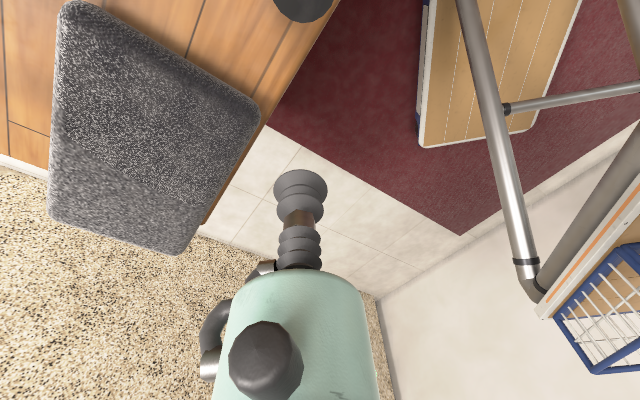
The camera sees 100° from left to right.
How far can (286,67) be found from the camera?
433 millimetres

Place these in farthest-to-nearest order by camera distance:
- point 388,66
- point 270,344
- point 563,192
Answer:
point 563,192, point 388,66, point 270,344

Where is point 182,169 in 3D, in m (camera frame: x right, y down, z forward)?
(-0.246, -0.054, 0.483)

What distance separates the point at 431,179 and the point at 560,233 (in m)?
0.824

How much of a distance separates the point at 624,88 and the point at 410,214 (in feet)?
3.878

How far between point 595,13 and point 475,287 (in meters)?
1.564

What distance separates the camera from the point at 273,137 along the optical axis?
1378 millimetres

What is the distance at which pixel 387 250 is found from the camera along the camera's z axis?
6.748 ft

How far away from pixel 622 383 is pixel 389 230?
1.249 m

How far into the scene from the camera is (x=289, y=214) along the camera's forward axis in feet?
0.352

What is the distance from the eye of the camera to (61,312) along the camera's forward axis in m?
1.191

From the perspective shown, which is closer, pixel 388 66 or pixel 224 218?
pixel 388 66

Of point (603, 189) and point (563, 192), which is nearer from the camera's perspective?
point (603, 189)

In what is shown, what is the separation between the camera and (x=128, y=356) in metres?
1.228

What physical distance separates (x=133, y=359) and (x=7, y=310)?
52.2 centimetres

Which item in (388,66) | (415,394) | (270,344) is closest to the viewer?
(270,344)

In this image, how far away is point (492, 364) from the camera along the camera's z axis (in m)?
1.608

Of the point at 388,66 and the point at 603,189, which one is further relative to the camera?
the point at 388,66

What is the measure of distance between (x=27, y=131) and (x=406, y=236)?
6.252 feet

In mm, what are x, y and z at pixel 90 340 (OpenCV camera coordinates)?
(-1009, 617, 1188)

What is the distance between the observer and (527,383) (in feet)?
4.735

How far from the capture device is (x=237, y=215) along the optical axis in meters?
1.739

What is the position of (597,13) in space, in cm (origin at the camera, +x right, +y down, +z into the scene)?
(109.1, -73.3, 106.3)
